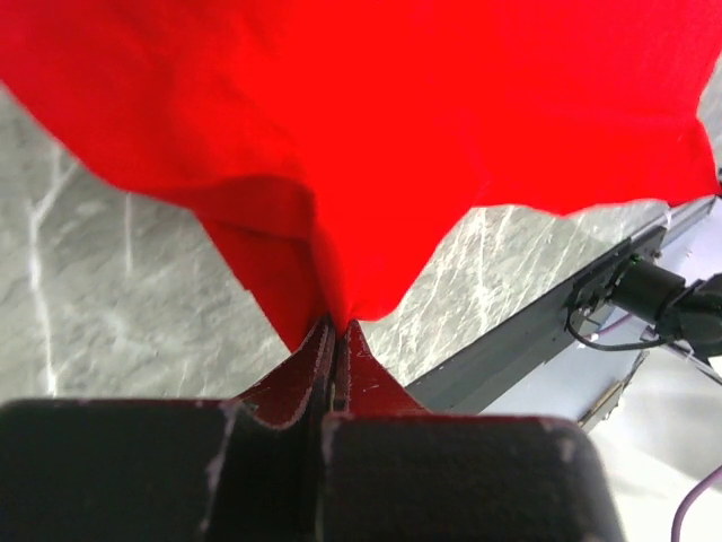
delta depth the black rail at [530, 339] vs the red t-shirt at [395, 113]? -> about 25.7 cm
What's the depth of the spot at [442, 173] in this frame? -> about 23.7 cm
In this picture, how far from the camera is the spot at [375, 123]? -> about 20.5 cm
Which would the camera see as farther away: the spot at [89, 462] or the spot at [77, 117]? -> the spot at [77, 117]
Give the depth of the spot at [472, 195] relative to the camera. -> about 25.6 cm
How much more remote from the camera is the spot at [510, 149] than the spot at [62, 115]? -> about 13.2 cm
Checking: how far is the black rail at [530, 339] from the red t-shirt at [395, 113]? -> about 33.7 cm
